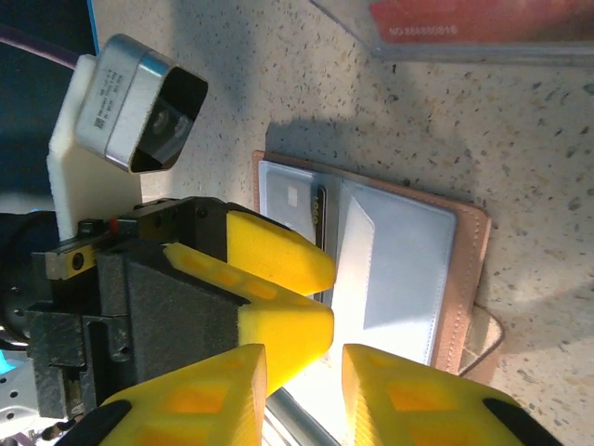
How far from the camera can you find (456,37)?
12.6 cm

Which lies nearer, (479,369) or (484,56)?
(484,56)

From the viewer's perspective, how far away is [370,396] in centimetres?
6.4

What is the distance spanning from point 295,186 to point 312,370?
0.13 meters

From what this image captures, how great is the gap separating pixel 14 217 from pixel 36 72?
1.756 ft

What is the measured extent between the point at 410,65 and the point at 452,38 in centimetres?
2.1

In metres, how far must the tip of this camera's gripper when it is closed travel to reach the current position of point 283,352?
0.02

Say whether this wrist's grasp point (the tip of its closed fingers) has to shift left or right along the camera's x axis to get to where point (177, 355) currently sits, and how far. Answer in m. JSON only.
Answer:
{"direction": "left", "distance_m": 0.038}

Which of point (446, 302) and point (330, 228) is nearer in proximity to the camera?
point (446, 302)

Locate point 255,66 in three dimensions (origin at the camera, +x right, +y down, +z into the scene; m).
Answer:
(-0.027, -0.102, 0.231)

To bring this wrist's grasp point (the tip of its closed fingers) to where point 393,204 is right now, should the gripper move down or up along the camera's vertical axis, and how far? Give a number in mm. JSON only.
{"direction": "up", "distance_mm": 44}

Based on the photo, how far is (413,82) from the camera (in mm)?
148

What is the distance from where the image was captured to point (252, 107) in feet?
0.80

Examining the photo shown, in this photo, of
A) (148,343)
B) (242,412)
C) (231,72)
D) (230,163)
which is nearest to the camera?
(242,412)

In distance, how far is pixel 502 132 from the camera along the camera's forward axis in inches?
4.92

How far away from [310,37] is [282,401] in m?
0.27

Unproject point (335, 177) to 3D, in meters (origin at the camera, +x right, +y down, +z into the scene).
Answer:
(0.019, -0.025, 0.184)

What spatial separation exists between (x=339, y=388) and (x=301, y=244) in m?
0.11

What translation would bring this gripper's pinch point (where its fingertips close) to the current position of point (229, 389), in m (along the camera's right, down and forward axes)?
(-0.014, -0.004, -0.025)

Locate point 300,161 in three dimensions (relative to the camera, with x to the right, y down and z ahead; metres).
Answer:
(0.001, -0.038, 0.212)

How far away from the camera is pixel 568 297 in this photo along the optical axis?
0.393 ft

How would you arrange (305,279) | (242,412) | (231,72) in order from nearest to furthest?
(242,412) < (305,279) < (231,72)

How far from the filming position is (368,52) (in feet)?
0.53

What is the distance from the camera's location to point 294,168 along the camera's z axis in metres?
0.21

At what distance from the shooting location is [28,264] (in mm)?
141

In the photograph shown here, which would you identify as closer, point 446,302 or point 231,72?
point 446,302

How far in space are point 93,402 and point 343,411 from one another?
164 millimetres
